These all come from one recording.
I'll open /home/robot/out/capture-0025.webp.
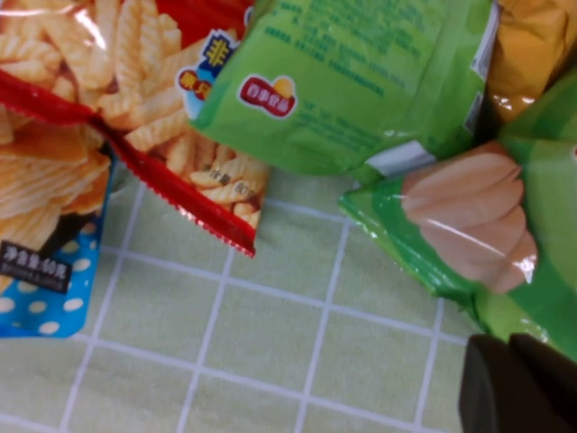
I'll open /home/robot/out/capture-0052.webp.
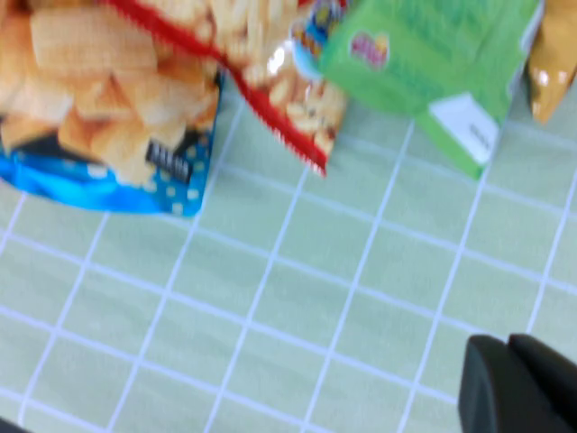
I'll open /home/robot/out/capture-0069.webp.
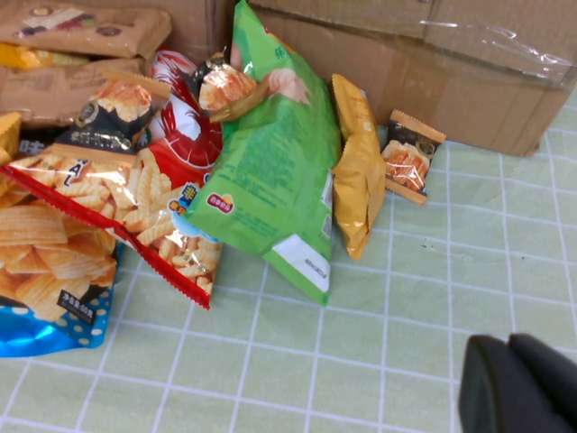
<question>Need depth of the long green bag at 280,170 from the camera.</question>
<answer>36.1 centimetres</answer>
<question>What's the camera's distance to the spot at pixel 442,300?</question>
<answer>41.6 centimetres</answer>
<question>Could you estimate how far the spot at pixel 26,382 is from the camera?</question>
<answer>36.1 centimetres</answer>
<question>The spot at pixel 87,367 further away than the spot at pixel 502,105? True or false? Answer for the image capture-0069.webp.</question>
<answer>false</answer>
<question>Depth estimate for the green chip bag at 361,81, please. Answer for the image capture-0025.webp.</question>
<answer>17.2 centimetres</answer>
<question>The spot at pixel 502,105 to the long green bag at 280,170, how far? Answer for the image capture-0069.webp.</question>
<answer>22.2 centimetres</answer>
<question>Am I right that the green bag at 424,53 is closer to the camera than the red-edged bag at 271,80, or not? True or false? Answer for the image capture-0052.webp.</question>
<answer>true</answer>
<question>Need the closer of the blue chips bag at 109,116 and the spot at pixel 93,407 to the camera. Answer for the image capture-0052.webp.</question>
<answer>the blue chips bag at 109,116</answer>
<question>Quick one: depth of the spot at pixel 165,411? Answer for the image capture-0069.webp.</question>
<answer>35.6 centimetres</answer>
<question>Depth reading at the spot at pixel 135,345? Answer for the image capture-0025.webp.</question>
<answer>23.9 centimetres</answer>
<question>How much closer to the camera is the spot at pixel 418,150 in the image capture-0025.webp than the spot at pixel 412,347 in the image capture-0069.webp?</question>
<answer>19.2 centimetres</answer>
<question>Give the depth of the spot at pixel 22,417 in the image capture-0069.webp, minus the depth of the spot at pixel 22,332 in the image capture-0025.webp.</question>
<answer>15.4 centimetres</answer>
